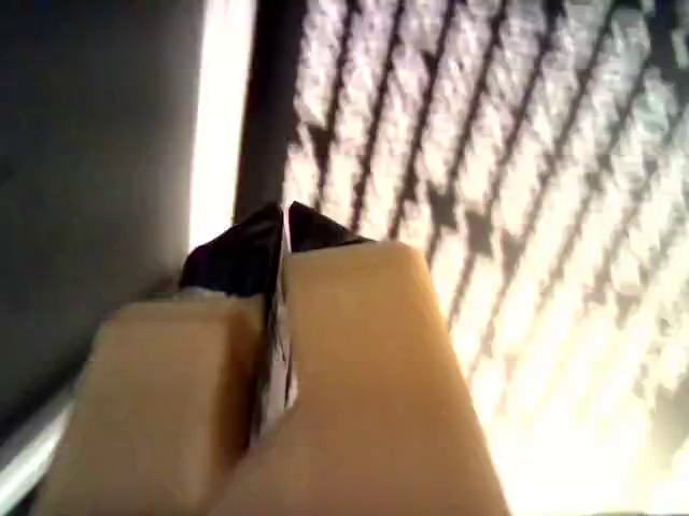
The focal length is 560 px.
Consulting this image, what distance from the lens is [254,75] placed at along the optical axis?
21.79 inches

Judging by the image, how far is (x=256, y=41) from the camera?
1.760ft

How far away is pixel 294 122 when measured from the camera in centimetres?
56.5

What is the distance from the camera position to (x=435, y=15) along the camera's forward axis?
1.599 ft
